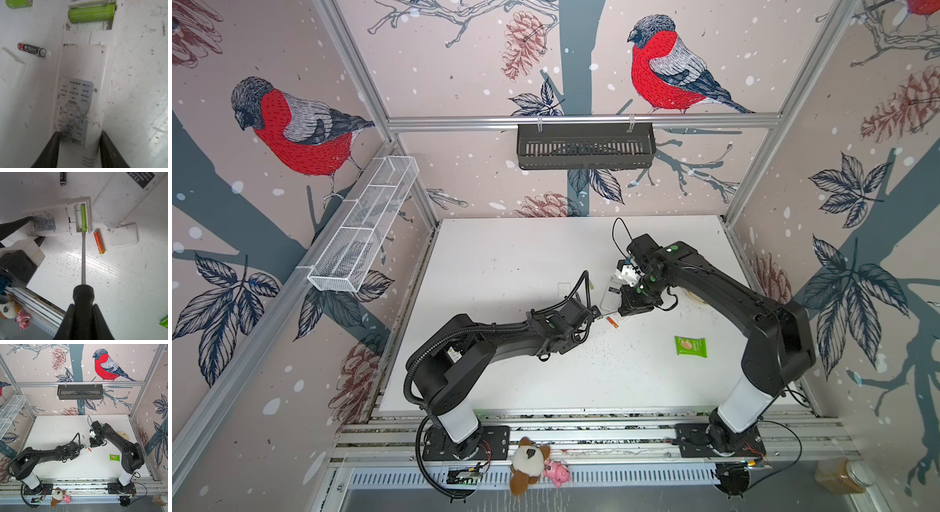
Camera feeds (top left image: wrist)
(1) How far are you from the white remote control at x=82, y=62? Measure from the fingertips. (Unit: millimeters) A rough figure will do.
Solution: 68 mm
